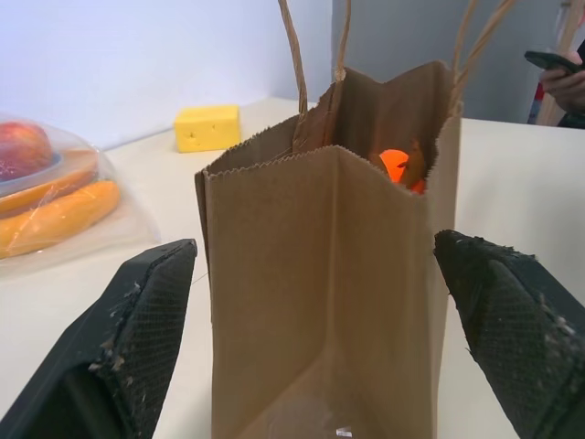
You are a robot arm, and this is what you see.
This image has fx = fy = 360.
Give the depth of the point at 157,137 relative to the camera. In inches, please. The depth is 25 in.
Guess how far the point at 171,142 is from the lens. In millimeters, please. The camera is 604 mm from the point at 171,142.
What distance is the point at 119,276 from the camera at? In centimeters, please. It's roughly 8 cm from the lens.
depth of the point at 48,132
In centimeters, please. Somewhere near 50 cm.
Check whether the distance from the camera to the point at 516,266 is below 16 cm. Yes
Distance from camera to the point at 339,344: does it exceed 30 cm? No
